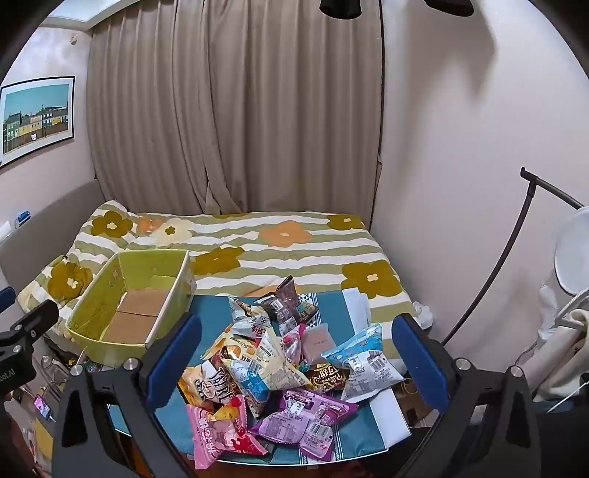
Distance from pixel <250, 178> to pixel <338, 114>?
A: 333 mm
B: 3317 mm
C: 717 mm
D: 1542 mm
Answer: C
Distance from pixel <457, 307> to pixel <288, 141>?
A: 3888 mm
B: 1270 mm
C: 726 mm
D: 2222 mm
Answer: B
Distance from pixel <335, 63> to pixel <238, 102>?
A: 656 mm
B: 301 mm
C: 138 mm
Answer: A
I need to know if pixel <215, 407> is closer than 200 mm to the camera.
A: No
B: Yes
Answer: A
Which is closer to the camera if you compare pixel <288, 141> and pixel <457, 307>?
A: pixel <288, 141>
B: pixel <457, 307>
Answer: B
So how far away from us is pixel <238, 102> in this picture?
A: 2020 mm
B: 1119 mm
Answer: B
